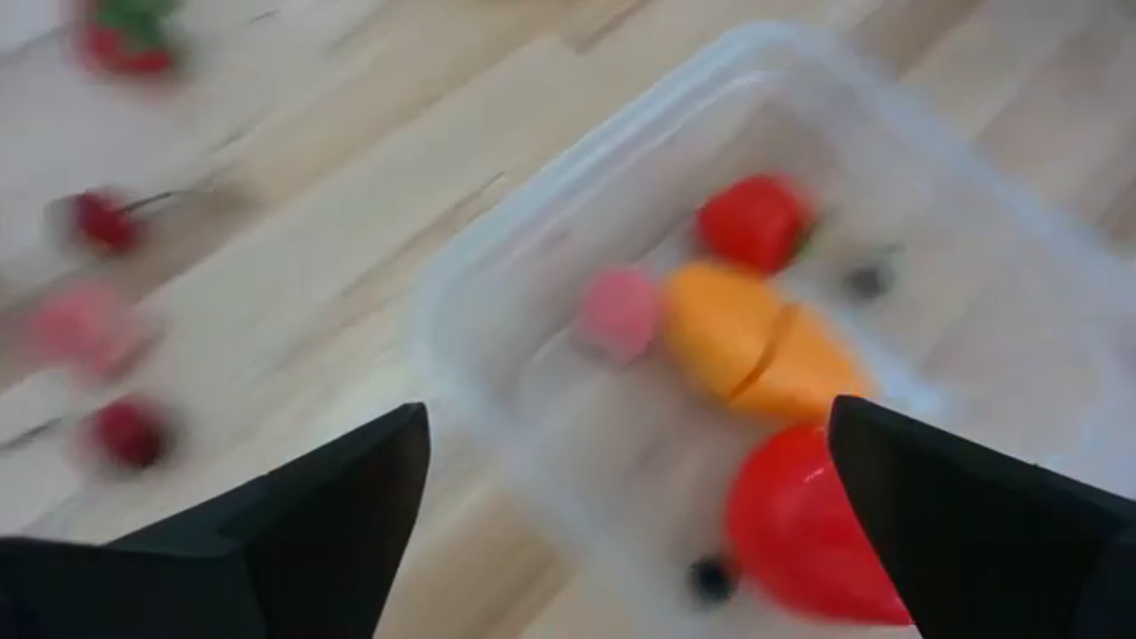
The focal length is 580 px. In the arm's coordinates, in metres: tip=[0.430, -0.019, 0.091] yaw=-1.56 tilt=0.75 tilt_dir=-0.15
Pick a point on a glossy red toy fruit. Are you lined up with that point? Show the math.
Glossy red toy fruit: at (803, 551)
Going straight down, the gripper lands at: (562, 485)
Gap right in the picture ≈ 0.059 m
Gap up in the picture ≈ -0.022 m
Picture right, in the arm's axes = (cos(yaw), sin(yaw)) = (cos(-1.56), sin(-1.56)) = (0.011, -1.000)
Picture up, in the arm's axes = (-sin(yaw), cos(yaw)) = (1.000, 0.011)
Move = gap right * picture right + gap up * picture up = 0.059 * (0.011, -1.000) + (-0.022) * (1.000, 0.011) = (-0.021, -0.059) m
Target = tip + move = (0.430, -0.019) + (-0.021, -0.059) = (0.409, -0.078) m
Length of the move = sqrt((-0.021)^2 + (-0.059)^2) = 0.063 m
Lined up (within 0.02 m)? 0.063 >= 0.02, so no
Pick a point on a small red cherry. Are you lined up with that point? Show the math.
Small red cherry: at (128, 425)
Going straight down, the gripper lands at: (562, 485)
Gap right in the picture ≈ -0.137 m
Gap up in the picture ≈ 0.013 m
Picture right, in the arm's axes = (cos(yaw), sin(yaw)) = (cos(-1.56), sin(-1.56)) = (0.011, -1.000)
Picture up, in the arm's axes = (-sin(yaw), cos(yaw)) = (1.000, 0.011)
Move = gap right * picture right + gap up * picture up = -0.137 * (0.011, -1.000) + 0.013 * (1.000, 0.011) = (0.011, 0.137) m
Target = tip + move = (0.430, -0.019) + (0.011, 0.137) = (0.441, 0.118) m
Length of the move = sqrt(0.011^2 + 0.137^2) = 0.137 m
Lined up (within 0.02 m)? 0.137 >= 0.02, so no
